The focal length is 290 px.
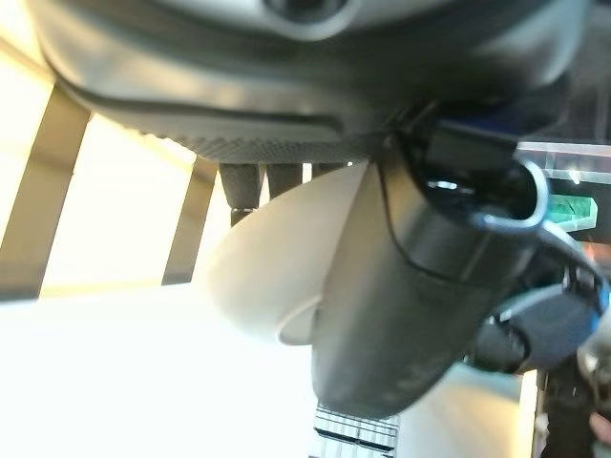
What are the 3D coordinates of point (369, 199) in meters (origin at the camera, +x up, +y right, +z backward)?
(0.010, 0.012, -0.066)

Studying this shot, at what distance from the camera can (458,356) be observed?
7.5 centimetres

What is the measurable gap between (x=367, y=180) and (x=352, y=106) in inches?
0.66

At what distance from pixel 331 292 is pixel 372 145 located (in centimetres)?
4.0

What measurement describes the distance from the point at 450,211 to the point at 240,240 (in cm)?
6.7

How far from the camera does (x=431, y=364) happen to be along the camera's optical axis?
7.6 centimetres

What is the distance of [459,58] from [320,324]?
0.229 ft

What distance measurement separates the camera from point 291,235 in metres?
0.087

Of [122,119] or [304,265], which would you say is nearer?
[122,119]

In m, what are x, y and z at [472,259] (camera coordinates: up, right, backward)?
(-0.003, 0.029, -0.055)

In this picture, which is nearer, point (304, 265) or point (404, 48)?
point (404, 48)

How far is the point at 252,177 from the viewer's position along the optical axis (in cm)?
12.3

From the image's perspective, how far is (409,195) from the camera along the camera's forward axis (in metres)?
0.056

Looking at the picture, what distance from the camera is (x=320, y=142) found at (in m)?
0.069

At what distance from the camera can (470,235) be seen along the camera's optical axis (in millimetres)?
53

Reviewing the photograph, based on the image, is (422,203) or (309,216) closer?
(422,203)

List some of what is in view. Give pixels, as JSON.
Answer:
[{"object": "plate", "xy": [272, 267]}]

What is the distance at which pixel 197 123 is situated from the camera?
62 millimetres
